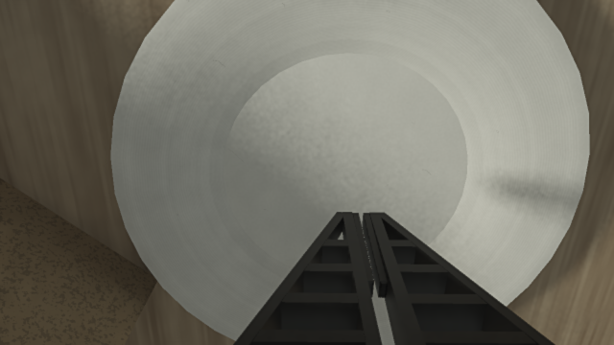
### What is the depth value of the plate at (x=345, y=133), in centimeters?
14.0 cm

### Estimate the true distance between the plate at (x=345, y=133) and the surface at (x=81, y=197). Answer in centimeters.
9.8 cm

### Where along the depth axis is the surface at (x=301, y=19), counting from the camera, in centimeters?
12.1 cm

### I want to know how far the surface at (x=443, y=94) is from the camera. Answer in centimeters.
13.5 cm

